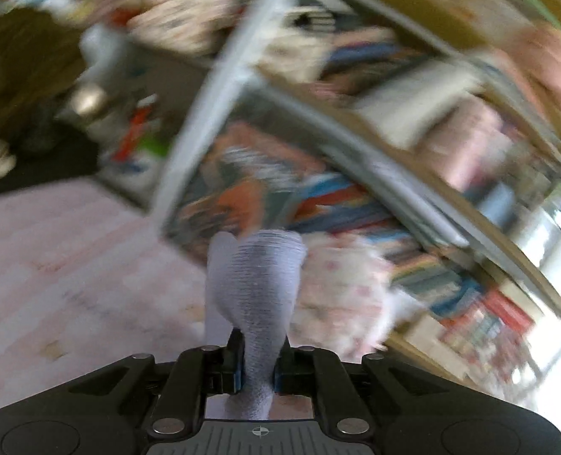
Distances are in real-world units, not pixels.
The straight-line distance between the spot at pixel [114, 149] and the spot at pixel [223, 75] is 12.1 inches.
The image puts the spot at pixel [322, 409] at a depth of 2.5 inches.
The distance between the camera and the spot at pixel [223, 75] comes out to 17.9 inches.
